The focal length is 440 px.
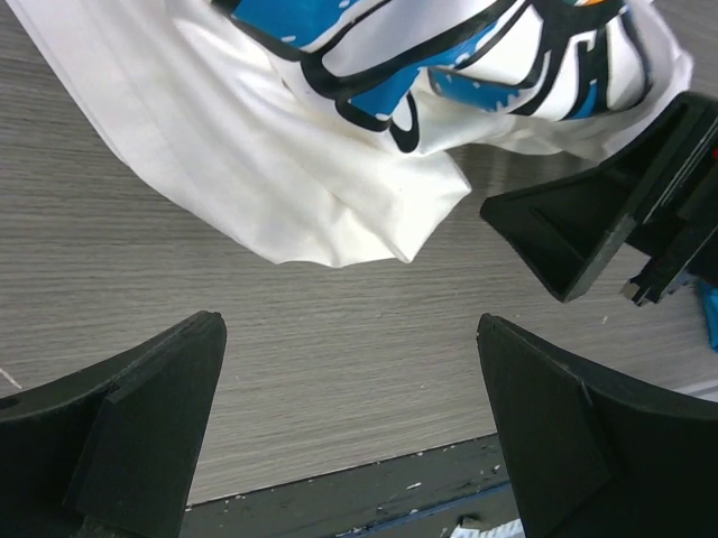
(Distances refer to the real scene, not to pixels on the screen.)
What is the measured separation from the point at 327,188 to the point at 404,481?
24.4 cm

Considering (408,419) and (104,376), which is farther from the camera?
(408,419)

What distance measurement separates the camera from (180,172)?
0.653 ft

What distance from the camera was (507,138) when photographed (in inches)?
10.26

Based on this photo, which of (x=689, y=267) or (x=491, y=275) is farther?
(x=491, y=275)

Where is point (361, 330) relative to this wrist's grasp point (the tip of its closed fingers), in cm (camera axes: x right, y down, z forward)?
(0.4, 1.9, 12.7)

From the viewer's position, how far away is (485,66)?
0.143m

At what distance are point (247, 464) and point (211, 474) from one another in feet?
0.070

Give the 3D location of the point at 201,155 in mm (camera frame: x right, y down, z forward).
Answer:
(-73, -53, 201)

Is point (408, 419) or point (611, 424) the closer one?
point (611, 424)

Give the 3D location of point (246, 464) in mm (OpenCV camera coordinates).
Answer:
(-70, 118, 268)

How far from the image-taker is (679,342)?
462 millimetres

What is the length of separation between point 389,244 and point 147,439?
0.140 meters

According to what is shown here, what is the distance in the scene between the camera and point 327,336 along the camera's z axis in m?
0.267

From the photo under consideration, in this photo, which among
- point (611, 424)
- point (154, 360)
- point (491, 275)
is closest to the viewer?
point (611, 424)

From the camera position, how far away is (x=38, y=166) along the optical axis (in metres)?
0.180

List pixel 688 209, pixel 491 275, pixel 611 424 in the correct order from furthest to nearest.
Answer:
pixel 491 275 → pixel 688 209 → pixel 611 424

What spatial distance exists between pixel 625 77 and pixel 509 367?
0.136 m

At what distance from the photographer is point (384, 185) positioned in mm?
195

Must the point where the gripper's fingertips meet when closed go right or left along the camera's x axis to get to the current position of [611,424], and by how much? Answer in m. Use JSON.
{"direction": "right", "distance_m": 0.046}

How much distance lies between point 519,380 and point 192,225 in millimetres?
166

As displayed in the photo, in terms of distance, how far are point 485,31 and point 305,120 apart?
78mm

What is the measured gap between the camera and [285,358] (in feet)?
0.847

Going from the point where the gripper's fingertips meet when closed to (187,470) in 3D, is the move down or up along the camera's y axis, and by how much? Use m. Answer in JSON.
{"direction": "down", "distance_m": 0.036}

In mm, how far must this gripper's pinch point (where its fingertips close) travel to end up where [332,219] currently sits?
75

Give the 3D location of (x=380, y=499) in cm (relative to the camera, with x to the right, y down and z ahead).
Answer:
(1.6, 17.2, 33.0)

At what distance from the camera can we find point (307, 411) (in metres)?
0.277
